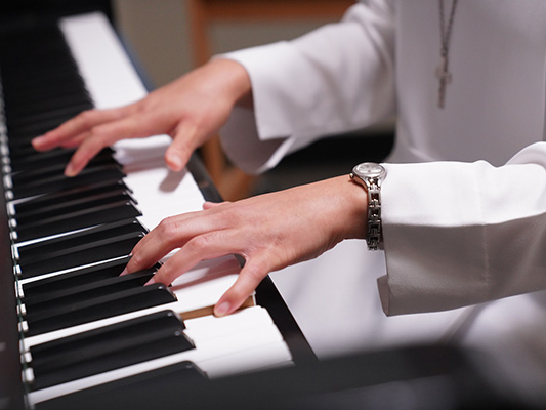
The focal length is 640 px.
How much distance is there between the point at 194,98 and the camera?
0.92m

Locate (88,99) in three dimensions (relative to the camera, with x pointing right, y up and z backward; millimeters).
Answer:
(-312, 178, -1084)

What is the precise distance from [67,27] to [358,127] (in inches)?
28.6

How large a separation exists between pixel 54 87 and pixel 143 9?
5.42 feet

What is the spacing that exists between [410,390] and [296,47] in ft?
2.77

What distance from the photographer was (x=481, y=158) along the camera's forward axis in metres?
0.88

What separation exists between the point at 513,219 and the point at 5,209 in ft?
1.86

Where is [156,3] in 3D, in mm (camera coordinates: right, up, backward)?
(-485, 835, -2655)

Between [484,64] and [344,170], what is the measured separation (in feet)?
5.30

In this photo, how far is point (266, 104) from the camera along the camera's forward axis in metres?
1.04

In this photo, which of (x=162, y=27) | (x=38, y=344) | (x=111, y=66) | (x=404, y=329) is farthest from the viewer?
(x=162, y=27)

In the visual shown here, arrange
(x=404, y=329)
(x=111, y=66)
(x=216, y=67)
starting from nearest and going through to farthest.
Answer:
(x=404, y=329), (x=216, y=67), (x=111, y=66)

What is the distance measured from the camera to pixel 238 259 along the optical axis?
631 millimetres

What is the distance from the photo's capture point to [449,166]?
0.63 meters

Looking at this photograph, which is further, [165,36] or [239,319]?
[165,36]

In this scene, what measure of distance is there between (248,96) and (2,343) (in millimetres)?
627

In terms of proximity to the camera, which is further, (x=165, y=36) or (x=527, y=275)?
(x=165, y=36)

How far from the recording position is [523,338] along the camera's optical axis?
737 mm

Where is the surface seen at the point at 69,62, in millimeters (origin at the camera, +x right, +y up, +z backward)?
(-394, 276, -1237)

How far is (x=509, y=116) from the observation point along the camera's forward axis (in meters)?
0.81

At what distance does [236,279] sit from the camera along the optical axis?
0.61 metres

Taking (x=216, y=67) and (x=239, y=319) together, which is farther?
(x=216, y=67)

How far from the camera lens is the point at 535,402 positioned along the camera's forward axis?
0.92 feet
